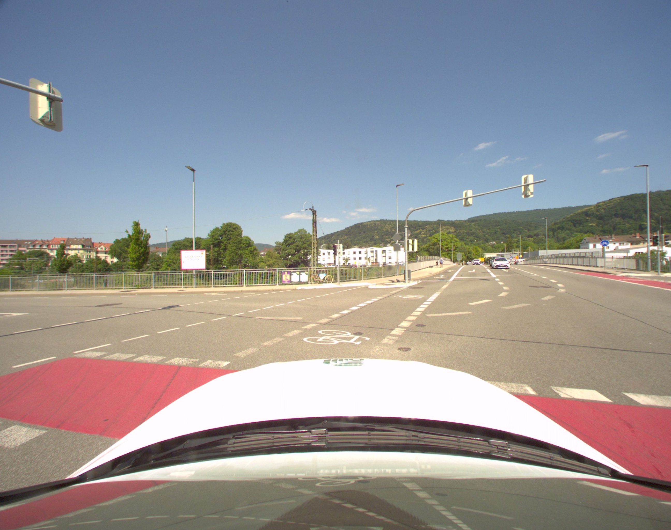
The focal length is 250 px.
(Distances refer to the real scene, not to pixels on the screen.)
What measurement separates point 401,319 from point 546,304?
207 inches

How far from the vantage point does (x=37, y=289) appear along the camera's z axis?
2089 cm

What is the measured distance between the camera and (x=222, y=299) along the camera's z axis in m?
12.2

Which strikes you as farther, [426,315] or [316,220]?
[316,220]

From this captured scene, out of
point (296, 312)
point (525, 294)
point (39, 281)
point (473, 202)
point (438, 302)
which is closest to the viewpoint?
point (296, 312)

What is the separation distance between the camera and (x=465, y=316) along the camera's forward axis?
6.71 meters

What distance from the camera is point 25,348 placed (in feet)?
17.0

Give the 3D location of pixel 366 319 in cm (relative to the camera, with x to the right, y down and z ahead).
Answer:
(70, 150, 679)

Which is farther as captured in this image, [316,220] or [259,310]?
[316,220]

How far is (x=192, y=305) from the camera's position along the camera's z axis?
10.5 meters

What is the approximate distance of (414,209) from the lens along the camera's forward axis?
17.8m

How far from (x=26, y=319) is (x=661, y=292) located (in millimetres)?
24307

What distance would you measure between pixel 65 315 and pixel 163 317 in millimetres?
4482

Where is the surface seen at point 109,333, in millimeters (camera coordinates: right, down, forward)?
(-5690, 1706, 6195)

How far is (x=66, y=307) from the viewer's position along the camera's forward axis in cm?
1105

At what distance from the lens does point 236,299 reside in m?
12.1

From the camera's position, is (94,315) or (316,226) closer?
(94,315)

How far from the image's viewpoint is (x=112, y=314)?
8980 mm

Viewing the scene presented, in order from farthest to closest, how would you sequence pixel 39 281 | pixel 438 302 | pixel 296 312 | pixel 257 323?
pixel 39 281
pixel 438 302
pixel 296 312
pixel 257 323

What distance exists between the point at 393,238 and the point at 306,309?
11983mm

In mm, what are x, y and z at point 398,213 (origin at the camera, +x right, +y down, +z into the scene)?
(5950, -5027, 25793)

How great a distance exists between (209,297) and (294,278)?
726 cm

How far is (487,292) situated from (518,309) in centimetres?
475
